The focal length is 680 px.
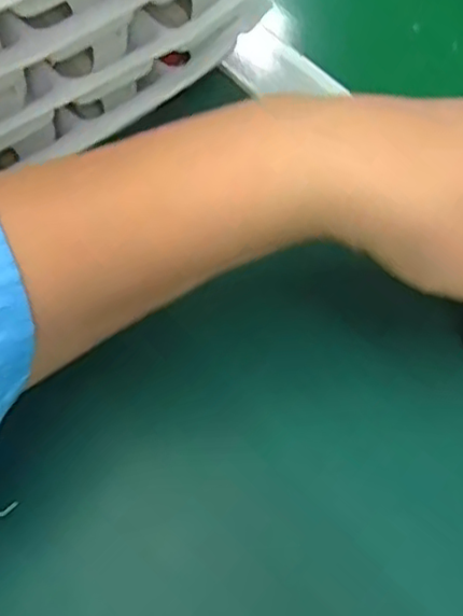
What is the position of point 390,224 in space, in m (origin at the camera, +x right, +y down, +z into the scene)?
(0.043, -0.023, 0.183)

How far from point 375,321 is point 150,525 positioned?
4.33 inches

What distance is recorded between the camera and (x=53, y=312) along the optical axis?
0.190m

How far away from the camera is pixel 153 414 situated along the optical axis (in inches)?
9.73

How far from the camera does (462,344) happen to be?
10.08 inches

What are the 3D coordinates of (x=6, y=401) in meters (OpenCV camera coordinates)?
(-0.062, 0.025, 0.194)

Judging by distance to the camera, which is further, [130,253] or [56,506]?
[56,506]

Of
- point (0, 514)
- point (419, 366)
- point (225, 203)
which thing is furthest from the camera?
point (419, 366)

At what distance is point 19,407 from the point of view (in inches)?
8.91

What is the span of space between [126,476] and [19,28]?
16.3cm

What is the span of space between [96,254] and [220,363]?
0.267 ft

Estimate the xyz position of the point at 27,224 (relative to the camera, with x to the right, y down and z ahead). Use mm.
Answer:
(-54, -22, 184)

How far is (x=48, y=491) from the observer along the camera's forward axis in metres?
0.239

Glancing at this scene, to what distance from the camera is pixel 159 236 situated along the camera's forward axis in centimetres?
18.2

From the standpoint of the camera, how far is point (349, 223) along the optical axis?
0.183 meters

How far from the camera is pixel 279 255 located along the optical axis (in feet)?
0.798

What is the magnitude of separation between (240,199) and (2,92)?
0.451 ft

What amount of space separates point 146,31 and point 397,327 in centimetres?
16.2

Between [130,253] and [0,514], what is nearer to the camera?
[130,253]

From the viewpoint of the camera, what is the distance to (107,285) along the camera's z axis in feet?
0.625

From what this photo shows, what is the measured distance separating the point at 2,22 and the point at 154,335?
0.391ft

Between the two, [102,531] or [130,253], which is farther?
[102,531]

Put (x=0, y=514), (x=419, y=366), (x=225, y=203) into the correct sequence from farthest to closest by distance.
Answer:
(x=419, y=366), (x=0, y=514), (x=225, y=203)
